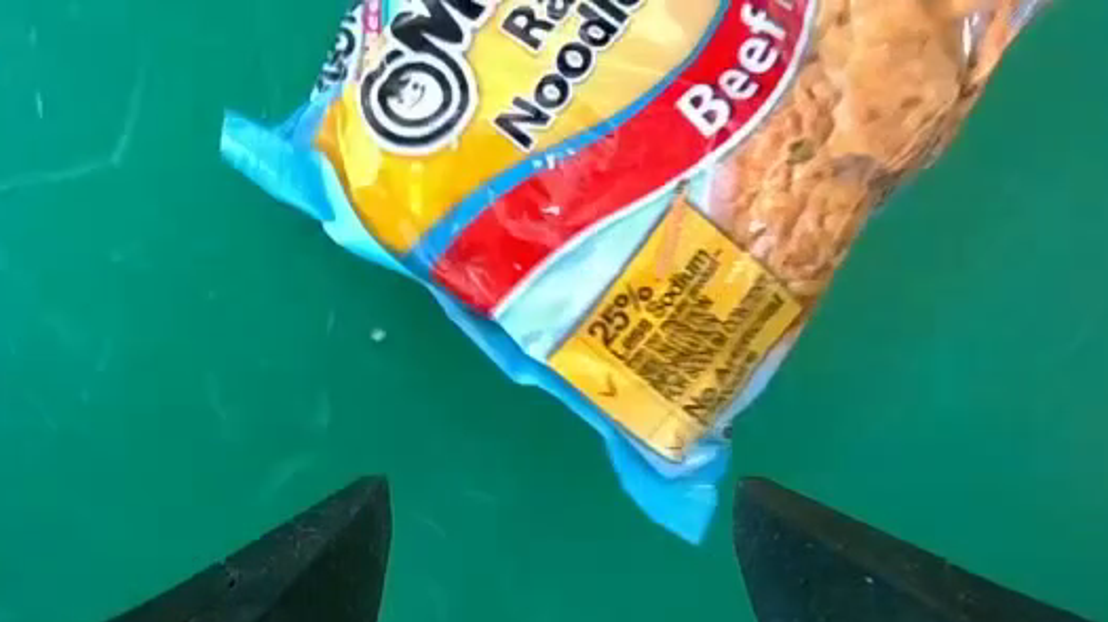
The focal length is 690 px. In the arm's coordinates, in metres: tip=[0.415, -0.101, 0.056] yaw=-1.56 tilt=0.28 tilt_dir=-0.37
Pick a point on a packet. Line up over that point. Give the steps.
Packet: pixel (615, 165)
Going straight down, the gripper lands at: (521, 444)
Gap right in the picture ≈ 0.011 m
Gap up in the picture ≈ 0.056 m
Picture right, in the arm's axes = (cos(yaw), sin(yaw)) = (cos(-1.56), sin(-1.56)) = (0.011, -1.000)
Picture up, in the arm's axes = (-sin(yaw), cos(yaw)) = (1.000, 0.011)
Move = gap right × picture right + gap up × picture up = 0.011 × (0.011, -1.000) + 0.056 × (1.000, 0.011) = (0.056, -0.010) m
Target = tip + move = (0.415, -0.101) + (0.056, -0.010) = (0.471, -0.111) m
Length of the move = √(0.056² + (-0.010)²) = 0.057 m
Lined up before the move (within 0.02 m)? 0.057 ≥ 0.02, so no
